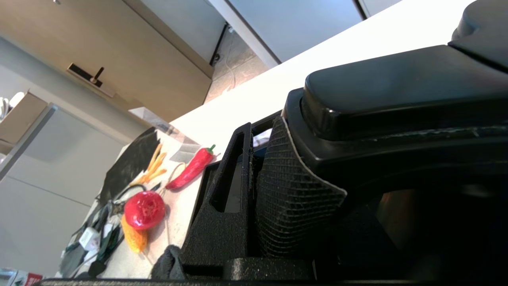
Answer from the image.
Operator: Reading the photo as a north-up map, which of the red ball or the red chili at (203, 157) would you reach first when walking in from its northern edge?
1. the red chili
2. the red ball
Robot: 1
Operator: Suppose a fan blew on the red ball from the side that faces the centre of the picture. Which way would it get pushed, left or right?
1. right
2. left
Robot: 2
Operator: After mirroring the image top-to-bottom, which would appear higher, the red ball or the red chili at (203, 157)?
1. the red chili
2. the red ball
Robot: 2
